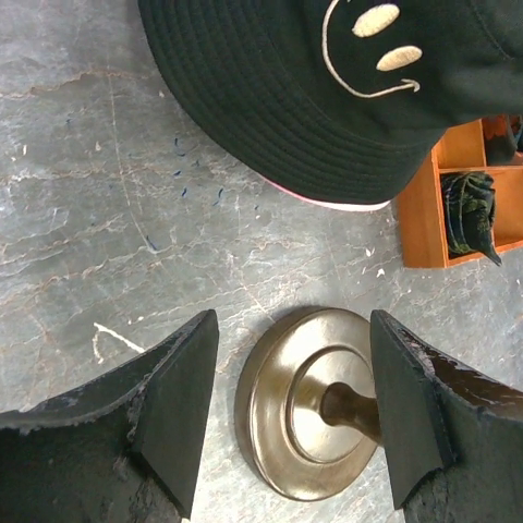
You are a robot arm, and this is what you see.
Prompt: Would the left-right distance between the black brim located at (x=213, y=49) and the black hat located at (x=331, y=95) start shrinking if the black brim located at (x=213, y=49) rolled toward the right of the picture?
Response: yes

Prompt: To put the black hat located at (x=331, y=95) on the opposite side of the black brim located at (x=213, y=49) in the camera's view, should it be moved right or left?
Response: left

